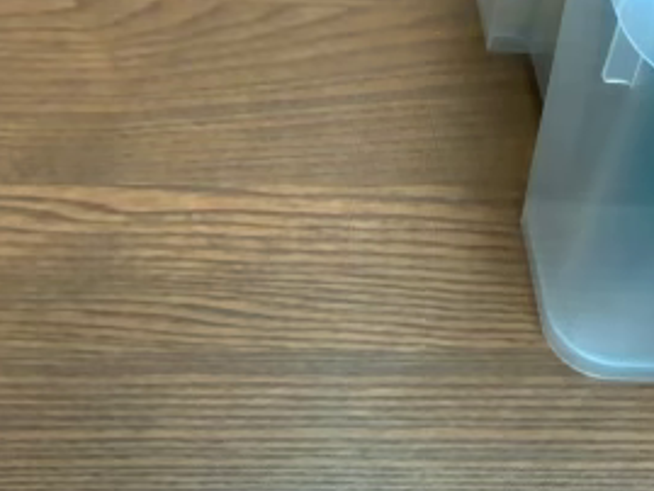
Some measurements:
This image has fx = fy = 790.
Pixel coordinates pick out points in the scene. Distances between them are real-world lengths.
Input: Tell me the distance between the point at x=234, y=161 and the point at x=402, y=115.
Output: Approx. 74 mm
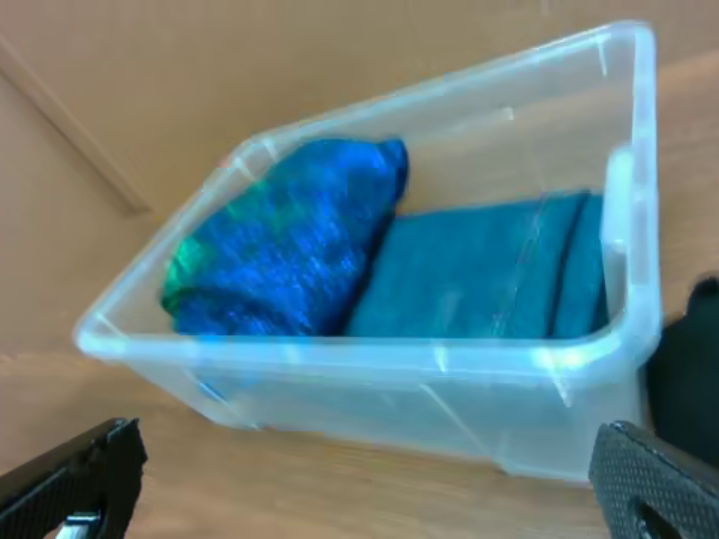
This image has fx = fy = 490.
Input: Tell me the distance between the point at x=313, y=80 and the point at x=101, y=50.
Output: Approx. 371 mm
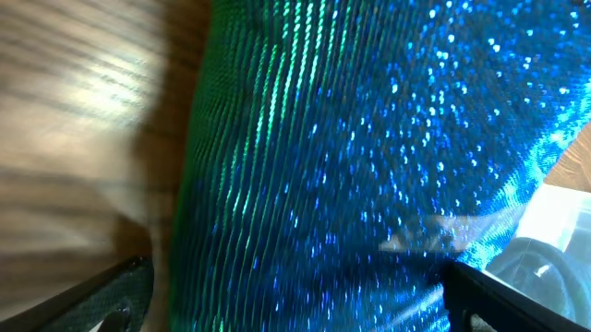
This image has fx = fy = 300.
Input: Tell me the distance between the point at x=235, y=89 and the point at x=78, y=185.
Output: Approx. 53 mm
